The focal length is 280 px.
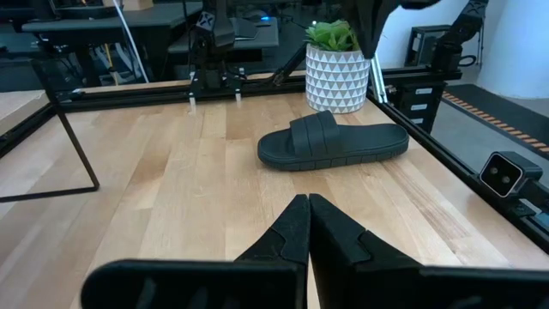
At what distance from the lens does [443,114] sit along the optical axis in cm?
233.8

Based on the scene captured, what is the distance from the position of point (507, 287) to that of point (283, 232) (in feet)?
0.150

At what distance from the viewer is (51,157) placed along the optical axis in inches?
19.14

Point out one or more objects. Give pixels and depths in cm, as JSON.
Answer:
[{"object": "potted plant", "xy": [336, 69], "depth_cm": 55.8}, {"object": "black slide", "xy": [335, 143], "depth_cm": 40.5}]

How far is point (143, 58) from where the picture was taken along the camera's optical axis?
97.5 cm

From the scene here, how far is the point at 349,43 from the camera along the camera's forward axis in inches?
22.34

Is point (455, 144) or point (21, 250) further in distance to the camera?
point (455, 144)

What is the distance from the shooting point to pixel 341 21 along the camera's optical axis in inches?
22.75

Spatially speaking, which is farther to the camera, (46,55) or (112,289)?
(46,55)

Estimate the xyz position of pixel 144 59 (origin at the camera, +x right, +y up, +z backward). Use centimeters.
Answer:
(-46.9, 34.7, -97.7)

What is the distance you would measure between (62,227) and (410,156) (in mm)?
502

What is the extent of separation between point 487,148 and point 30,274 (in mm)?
2328

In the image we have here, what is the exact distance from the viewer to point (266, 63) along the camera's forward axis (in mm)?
1005

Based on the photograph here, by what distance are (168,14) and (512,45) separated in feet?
9.696

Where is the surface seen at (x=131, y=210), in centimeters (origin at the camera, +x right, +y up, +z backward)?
(-19.1, -7.0, -36.3)

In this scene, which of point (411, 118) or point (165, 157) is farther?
point (411, 118)

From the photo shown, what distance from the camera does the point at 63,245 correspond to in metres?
0.316

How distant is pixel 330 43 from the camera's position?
0.558m
